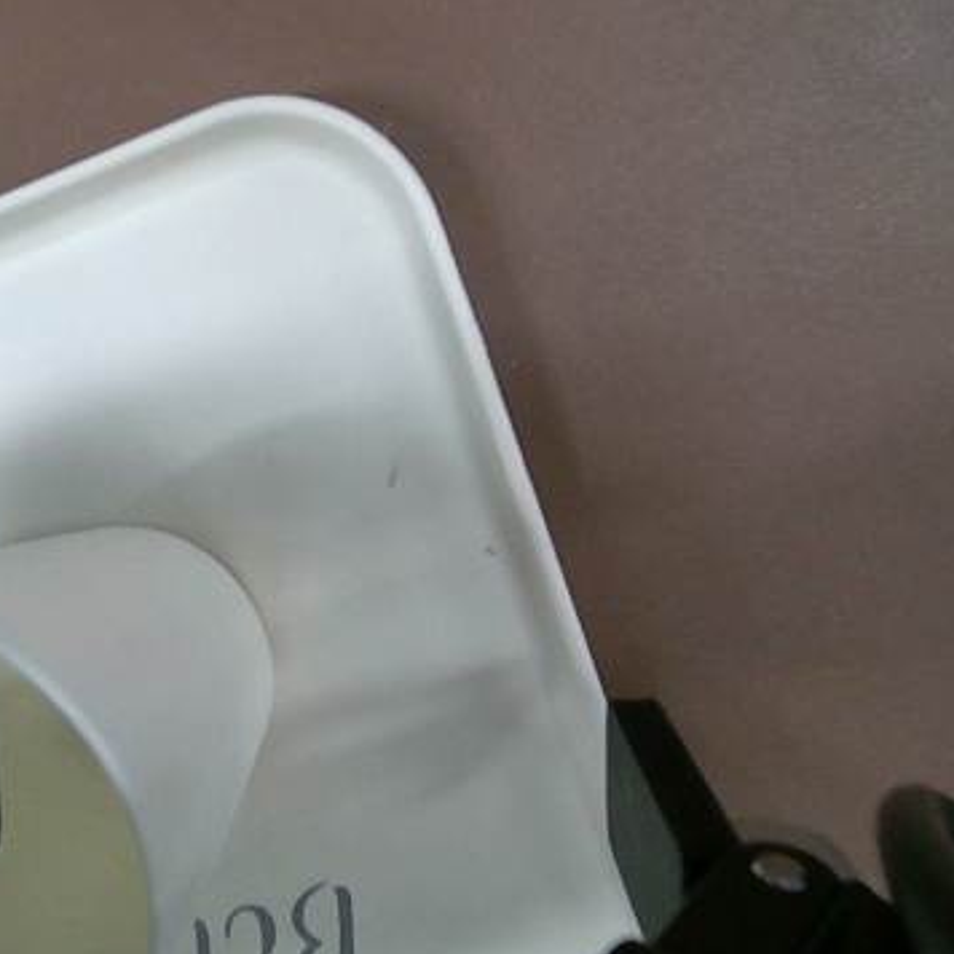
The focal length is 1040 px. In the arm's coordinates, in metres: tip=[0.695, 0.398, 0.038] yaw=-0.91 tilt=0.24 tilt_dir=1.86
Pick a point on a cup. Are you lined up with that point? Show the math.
Cup: at (113, 657)
Spot straight below the gripper: (353, 645)
Offset right in the picture ≈ -0.020 m
Offset up in the picture ≈ 0.017 m
Picture right, in the arm's axes = (cos(yaw), sin(yaw)) = (cos(-0.91), sin(-0.91)) = (0.614, -0.790)
Picture up, in the arm's axes = (-sin(yaw), cos(yaw)) = (0.790, 0.614)
Move = offset right × picture right + offset up × picture up = -0.020 × (0.614, -0.790) + 0.017 × (0.790, 0.614) = (0.001, 0.026) m
Target = tip + move = (0.695, 0.398) + (0.001, 0.026) = (0.696, 0.424) m
Length of the move = √(0.001² + 0.026²) = 0.026 m
Lined up (within 0.02 m)? 0.026 ≥ 0.02, so no
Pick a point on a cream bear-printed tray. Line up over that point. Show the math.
Cream bear-printed tray: at (210, 338)
Spot straight below the gripper: (353, 645)
Offset right in the picture ≈ -0.027 m
Offset up in the picture ≈ 0.059 m
Picture right, in the arm's axes = (cos(yaw), sin(yaw)) = (cos(-0.91), sin(-0.91)) = (0.614, -0.790)
Picture up, in the arm's axes = (-sin(yaw), cos(yaw)) = (0.790, 0.614)
Move = offset right × picture right + offset up × picture up = -0.027 × (0.614, -0.790) + 0.059 × (0.790, 0.614) = (0.030, 0.058) m
Target = tip + move = (0.695, 0.398) + (0.030, 0.058) = (0.725, 0.456) m
Length of the move = √(0.030² + 0.058²) = 0.065 m
Already lined up (within 0.02 m)? 0.065 ≥ 0.02, so no
